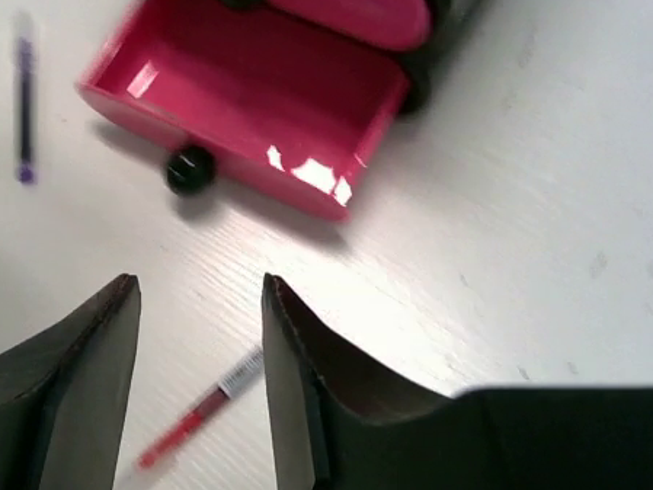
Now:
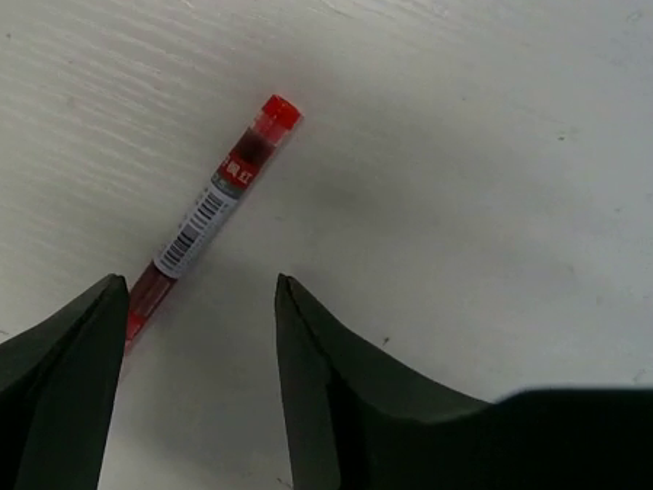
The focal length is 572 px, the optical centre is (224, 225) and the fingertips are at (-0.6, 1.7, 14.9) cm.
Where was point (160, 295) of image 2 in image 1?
[218, 407]
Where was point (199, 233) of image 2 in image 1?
[247, 369]
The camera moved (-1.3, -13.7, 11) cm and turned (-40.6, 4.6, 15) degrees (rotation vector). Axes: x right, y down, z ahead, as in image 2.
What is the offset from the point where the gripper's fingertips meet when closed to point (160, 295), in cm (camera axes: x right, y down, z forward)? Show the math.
Same point in image 1: (218, 407)
Lens distortion: small
Corrected for the turn = (218, 407) rotated by (40.6, -4.6, -15) degrees = (162, -11)
Parallax in y = -11 - 295 = -306 px
Pixels from centre = -11 - 225 = -236 px
Depth = (focal length · move down - pixels from centre · move ahead) / parallax = (572 · (-13.7) - (-236) · 11) / (-306) = (-7836.4 - (-2596)) / (-306) = -5240.4 / (-306) = 17.1 cm
Right of the camera = (x - centre x) · depth / focal length = (160 - 224) · 17.1 / 572 = -1.9 cm
Down from the camera = (y - centre y) · depth / focal length = (295 - 225) · 17.1 / 572 = 2.1 cm
Offset = (right, down, depth) - fingertips = (-1.9, 2.1, 17.1) - (-0.6, 1.7, 14.9) = (-1.3, 0.4, 2.2) cm
Between the fingers? no
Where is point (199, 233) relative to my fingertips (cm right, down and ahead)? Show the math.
Same point in image 1: (247, 369)
Lens distortion: small
Corrected for the turn = (247, 369) rotated by (40.6, -4.6, -15) degrees = (181, -60)
Parallax in y = -60 - 233 = -293 px
Pixels from centre = -60 - 225 = -285 px
Depth = (focal length · move down - pixels from centre · move ahead) / parallax = (572 · (-13.7) - (-285) · 11) / (-293) = (-7836.4 - (-3135)) / (-293) = -4701.4 / (-293) = 16.0 cm
Right of the camera = (x - centre x) · depth / focal length = (199 - 224) · 16.0 / 572 = -0.7 cm
Down from the camera = (y - centre y) · depth / focal length = (233 - 225) · 16.0 / 572 = 0.2 cm
Offset = (right, down, depth) - fingertips = (-0.7, 0.2, 16.0) - (-0.6, 1.7, 14.9) = (-0.1, -1.5, 1.1) cm
Between the fingers? no
